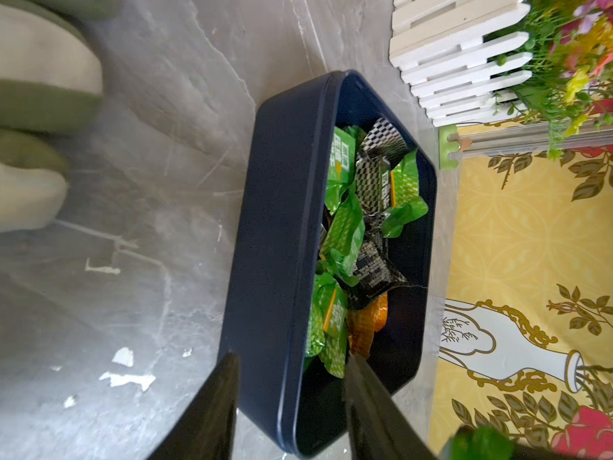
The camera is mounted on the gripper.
<question>Of two statements, 'the green packet near (410, 206) is left of the centre' and 'the green packet near (410, 206) is right of the centre', which is true, the first or the second? Return JSON.</question>
<answer>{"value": "the second"}</answer>
<question>Suppose a robot must pull the green packet near (410, 206), not push it, so it ends up further off-centre in the image. Which side of the green packet near (410, 206) should the gripper hold, left or right? Return JSON.</question>
<answer>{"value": "right"}</answer>
